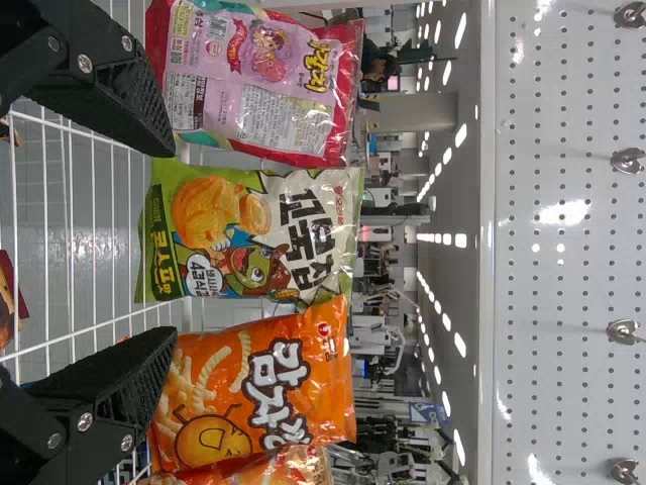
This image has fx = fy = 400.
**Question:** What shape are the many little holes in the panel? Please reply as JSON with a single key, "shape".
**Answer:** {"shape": "round"}

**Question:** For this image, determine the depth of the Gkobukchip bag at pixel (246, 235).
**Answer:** The depth is 40.7 cm.

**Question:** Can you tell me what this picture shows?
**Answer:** It is a sideways view of several colourful Korean snack packets on a wire rack, with two black gripper fingers reaching in, a perforated panel with metal fittings alongside, and a large, brightly lit indoor space behind.

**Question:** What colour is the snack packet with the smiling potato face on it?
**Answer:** Bright orange

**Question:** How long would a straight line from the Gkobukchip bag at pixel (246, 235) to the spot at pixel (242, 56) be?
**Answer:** About 18.1 cm, straight-line.

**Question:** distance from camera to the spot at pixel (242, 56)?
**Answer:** Maybe 39.6 cm.

